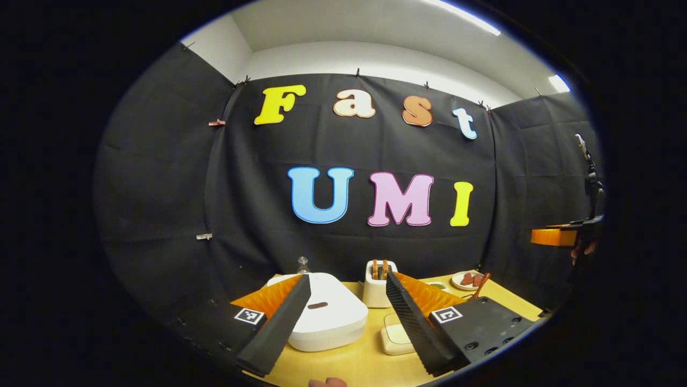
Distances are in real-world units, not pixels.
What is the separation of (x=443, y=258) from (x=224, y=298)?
1404 mm

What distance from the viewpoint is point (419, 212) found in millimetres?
839

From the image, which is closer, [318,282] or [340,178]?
[318,282]

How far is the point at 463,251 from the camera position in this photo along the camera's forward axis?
81.8 cm

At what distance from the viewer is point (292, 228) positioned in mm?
825

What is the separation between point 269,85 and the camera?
2.722 ft

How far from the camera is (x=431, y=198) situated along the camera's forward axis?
0.838 meters

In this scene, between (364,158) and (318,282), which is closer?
(318,282)

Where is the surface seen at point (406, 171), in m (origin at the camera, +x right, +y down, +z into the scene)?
(0.322, -0.141, 0.844)

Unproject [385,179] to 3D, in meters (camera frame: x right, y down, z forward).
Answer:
(0.206, -0.090, 0.842)

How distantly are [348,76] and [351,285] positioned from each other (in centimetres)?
138.4

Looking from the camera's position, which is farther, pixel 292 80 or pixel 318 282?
pixel 292 80

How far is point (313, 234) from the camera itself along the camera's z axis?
2.726ft

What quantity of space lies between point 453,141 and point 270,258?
1.304 m

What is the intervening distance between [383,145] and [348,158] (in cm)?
20.2

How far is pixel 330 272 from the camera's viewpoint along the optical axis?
83.3cm

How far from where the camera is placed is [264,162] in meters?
0.823
